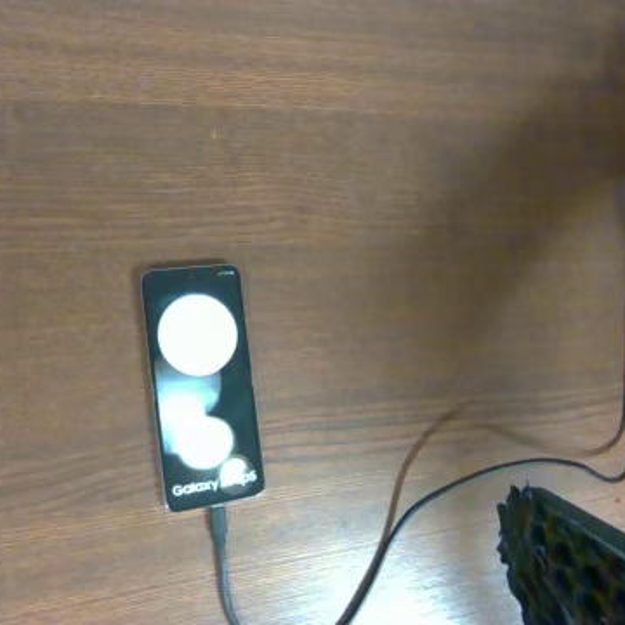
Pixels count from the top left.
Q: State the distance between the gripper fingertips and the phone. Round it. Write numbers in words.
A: Thirty centimetres.
